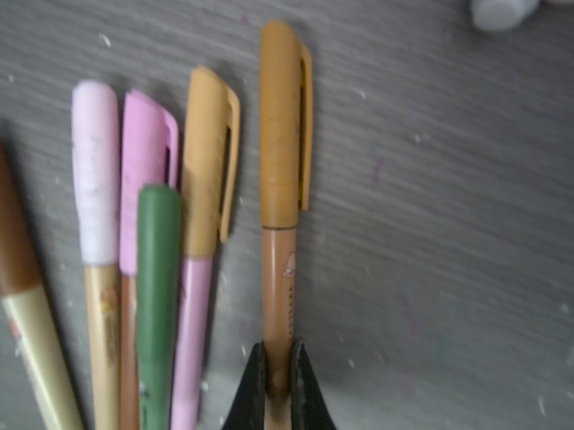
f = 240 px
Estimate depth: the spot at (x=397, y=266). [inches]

That's 3.7 inches.

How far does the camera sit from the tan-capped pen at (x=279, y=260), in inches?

Depth: 3.2 inches.

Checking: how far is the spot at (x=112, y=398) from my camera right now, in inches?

I'd estimate 3.8 inches.

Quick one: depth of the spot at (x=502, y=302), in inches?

I'd estimate 3.7 inches.

